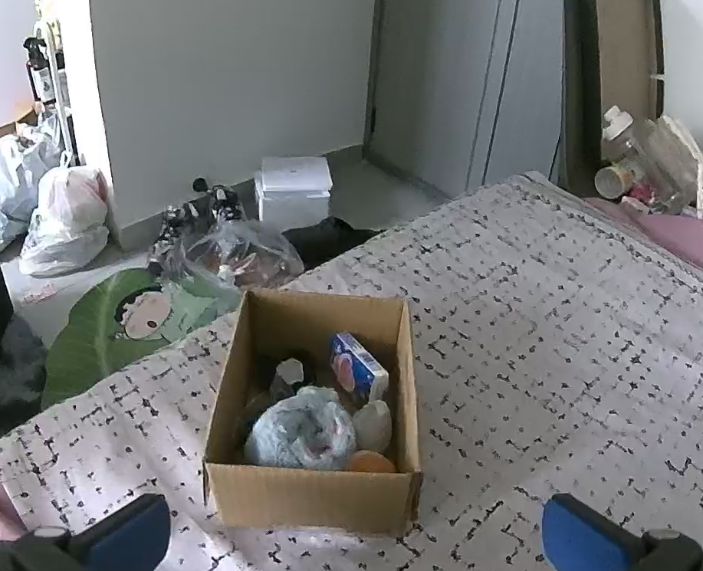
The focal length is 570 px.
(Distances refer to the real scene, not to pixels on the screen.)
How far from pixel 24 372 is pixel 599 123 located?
1.258 meters

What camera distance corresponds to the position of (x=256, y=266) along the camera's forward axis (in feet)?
4.500

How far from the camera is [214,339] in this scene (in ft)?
1.910

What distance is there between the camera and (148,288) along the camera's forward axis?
4.371ft

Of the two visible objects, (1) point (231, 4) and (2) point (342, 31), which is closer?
(1) point (231, 4)

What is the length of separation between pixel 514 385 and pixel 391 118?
4.651 ft

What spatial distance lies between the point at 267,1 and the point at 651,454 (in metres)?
1.409

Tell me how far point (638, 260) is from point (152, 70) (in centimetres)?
115.9

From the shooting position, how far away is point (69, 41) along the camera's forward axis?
1.228 metres

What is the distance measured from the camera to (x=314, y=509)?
1.277ft

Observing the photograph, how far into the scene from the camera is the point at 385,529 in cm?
40.3

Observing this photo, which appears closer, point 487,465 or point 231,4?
point 487,465

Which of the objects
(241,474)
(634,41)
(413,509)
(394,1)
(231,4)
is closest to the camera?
(241,474)

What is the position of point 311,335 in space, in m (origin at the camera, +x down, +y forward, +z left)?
(0.047, 0.539, 0.038)

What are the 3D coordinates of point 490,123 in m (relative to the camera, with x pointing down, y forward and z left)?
(-0.464, 1.539, -0.386)

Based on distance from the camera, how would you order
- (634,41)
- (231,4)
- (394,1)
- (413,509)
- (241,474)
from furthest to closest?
(394,1) > (231,4) > (634,41) > (413,509) > (241,474)

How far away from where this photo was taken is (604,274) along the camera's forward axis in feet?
2.341

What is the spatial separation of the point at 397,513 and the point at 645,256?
57.4 centimetres

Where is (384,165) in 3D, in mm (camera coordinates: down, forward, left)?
(-408, 1912, -110)

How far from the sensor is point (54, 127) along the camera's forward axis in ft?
4.831

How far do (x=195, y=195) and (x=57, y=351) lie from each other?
0.611 metres

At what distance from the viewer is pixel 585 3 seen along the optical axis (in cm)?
85.9
